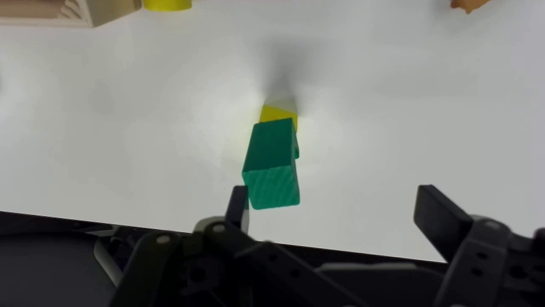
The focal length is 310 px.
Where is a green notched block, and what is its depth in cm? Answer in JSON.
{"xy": [269, 174], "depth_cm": 17.7}
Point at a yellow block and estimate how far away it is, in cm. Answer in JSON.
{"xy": [273, 113], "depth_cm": 24.3}
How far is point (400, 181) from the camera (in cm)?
28.4
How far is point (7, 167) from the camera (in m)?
0.302
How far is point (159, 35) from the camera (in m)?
0.225
